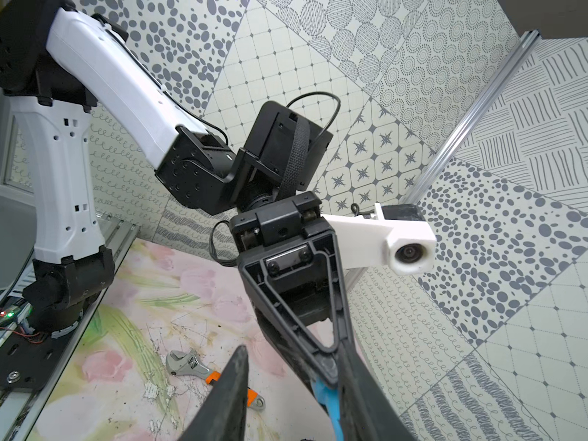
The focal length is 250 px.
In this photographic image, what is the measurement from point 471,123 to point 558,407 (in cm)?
65.2

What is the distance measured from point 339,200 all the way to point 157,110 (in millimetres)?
624

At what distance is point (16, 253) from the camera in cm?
44.3

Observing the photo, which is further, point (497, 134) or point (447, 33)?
point (497, 134)

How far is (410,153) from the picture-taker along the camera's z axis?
768mm

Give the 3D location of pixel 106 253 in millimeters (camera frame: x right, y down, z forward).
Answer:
(-282, 45, 367)

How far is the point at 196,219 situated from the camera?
2.335 ft

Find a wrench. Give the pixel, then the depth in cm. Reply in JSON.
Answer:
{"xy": [190, 362], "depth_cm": 46.5}

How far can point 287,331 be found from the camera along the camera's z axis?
0.421 ft

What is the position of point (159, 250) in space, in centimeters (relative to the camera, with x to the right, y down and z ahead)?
(-36.2, 7.4, 65.7)

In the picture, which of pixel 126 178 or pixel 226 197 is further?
pixel 126 178

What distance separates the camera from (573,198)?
512 millimetres

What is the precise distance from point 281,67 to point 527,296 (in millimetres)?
709

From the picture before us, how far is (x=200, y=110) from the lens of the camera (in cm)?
57.7

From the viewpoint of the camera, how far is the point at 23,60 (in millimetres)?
247

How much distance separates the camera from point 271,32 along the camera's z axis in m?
0.533

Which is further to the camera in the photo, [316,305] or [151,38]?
[151,38]

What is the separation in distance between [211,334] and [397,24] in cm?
79.4
